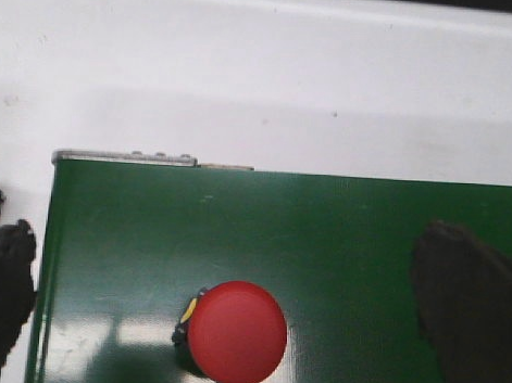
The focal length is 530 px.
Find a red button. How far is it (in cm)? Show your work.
Position in the image: (236, 332)
Edge pixels: (188, 334), (286, 334)
Apparent size = 286 − 188 = 98 px
Actual size ≈ 3.2 cm
Distance = focal length × actual size / apparent size = 530 × 3.2 / 98 = 17.3 cm
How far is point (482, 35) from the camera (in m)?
0.438
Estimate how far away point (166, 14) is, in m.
0.408
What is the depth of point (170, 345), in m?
0.263
